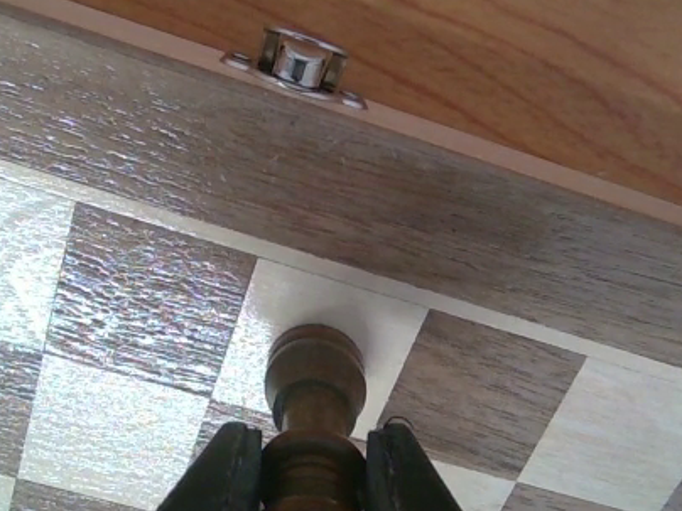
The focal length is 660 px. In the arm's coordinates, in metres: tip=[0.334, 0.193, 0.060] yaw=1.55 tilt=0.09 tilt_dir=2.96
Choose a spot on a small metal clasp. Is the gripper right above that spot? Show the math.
Small metal clasp: pixel (301, 59)
Going straight down, the gripper lands at: (317, 460)
Offset right in the image ≈ -0.002 m
Offset up in the image ≈ 0.053 m
Image right, in the arm's axes = (cos(yaw), sin(yaw)) = (cos(1.55), sin(1.55)) = (0.021, 1.000)
Image up, in the arm's axes = (-sin(yaw), cos(yaw)) = (-1.000, 0.021)
Move = offset right × image right + offset up × image up = -0.002 × (0.021, 1.000) + 0.053 × (-1.000, 0.021) = (-0.053, -0.001) m
Goal = tip + move = (0.334, 0.193) + (-0.053, -0.001) = (0.281, 0.192) m
Length of the move = √((-0.053)² + (-0.001)²) = 0.053 m
Lined up (within 0.02 m)? 0.053 ≥ 0.02, so no
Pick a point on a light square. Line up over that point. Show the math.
Light square: pixel (326, 304)
Going straight down, the gripper lands at: (317, 460)
Offset right in the image ≈ 0.002 m
Offset up in the image ≈ 0.013 m
Image right, in the arm's axes = (cos(yaw), sin(yaw)) = (cos(1.55), sin(1.55)) = (0.021, 1.000)
Image up, in the arm's axes = (-sin(yaw), cos(yaw)) = (-1.000, 0.021)
Move = offset right × image right + offset up × image up = 0.002 × (0.021, 1.000) + 0.013 × (-1.000, 0.021) = (-0.013, 0.002) m
Goal = tip + move = (0.334, 0.193) + (-0.013, 0.002) = (0.321, 0.195) m
Length of the move = √((-0.013)² + 0.002²) = 0.013 m
Lined up to begin with (within 0.02 m)? 0.013 < 0.02, so yes
